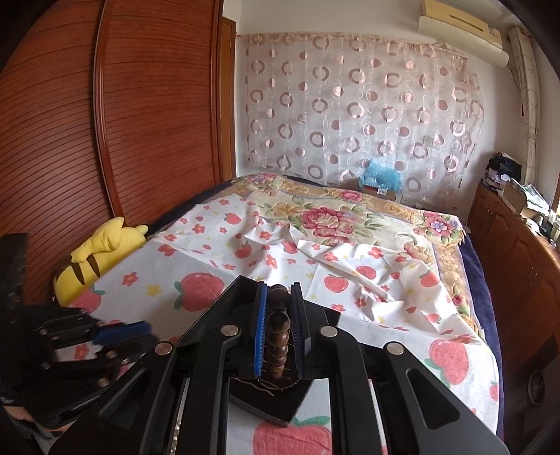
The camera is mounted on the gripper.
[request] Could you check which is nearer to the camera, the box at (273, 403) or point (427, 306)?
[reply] It looks like the box at (273, 403) is nearer.
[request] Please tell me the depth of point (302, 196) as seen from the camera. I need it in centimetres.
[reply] Close to 124 cm.
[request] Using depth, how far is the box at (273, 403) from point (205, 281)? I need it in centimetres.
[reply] It comes to 22 cm.
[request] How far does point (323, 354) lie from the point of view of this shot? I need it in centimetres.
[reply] Roughly 7 cm from the viewpoint.
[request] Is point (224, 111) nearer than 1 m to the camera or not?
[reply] nope
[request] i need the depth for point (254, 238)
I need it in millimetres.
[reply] Approximately 863 mm.
